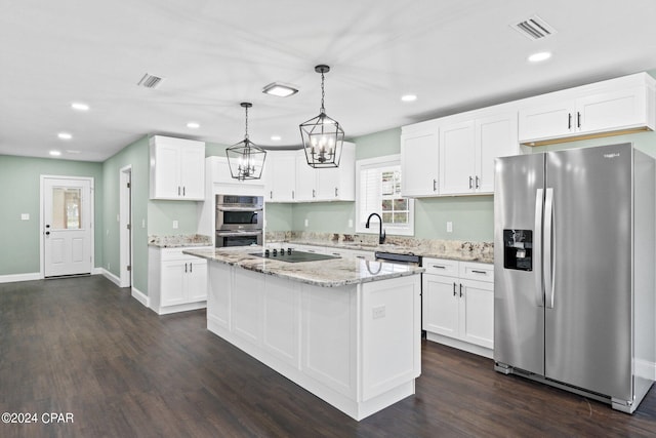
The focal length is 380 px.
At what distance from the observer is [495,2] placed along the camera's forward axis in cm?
219

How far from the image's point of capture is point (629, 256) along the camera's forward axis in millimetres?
2621

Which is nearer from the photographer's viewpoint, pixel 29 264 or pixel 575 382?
pixel 575 382

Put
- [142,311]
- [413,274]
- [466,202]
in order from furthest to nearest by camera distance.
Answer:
[142,311], [466,202], [413,274]

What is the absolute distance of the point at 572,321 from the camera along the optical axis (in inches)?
113

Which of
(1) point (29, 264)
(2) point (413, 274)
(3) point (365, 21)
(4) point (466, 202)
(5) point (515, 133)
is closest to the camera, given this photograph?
(3) point (365, 21)

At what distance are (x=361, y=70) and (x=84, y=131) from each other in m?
4.35

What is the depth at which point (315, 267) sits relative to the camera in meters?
3.00

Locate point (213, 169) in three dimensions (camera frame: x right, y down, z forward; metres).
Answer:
(-1.72, -0.74, 5.76)

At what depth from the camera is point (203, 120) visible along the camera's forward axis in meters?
4.83

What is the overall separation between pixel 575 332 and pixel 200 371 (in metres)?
3.04

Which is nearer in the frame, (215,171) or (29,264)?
(215,171)

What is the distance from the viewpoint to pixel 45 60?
2.95 metres

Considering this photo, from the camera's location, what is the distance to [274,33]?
2.55 meters

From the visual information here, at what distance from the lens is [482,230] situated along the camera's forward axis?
431 cm

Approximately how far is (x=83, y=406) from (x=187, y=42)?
269 centimetres

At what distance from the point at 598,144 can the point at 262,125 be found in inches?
147

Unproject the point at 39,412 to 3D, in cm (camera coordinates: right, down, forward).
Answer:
(-201, 135, 267)

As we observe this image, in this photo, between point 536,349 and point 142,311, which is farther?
point 142,311

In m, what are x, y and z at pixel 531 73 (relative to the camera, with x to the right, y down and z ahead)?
(1.72, -1.23, 3.24)

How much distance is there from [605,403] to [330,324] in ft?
6.79

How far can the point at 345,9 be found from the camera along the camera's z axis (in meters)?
2.26

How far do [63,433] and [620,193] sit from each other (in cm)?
400
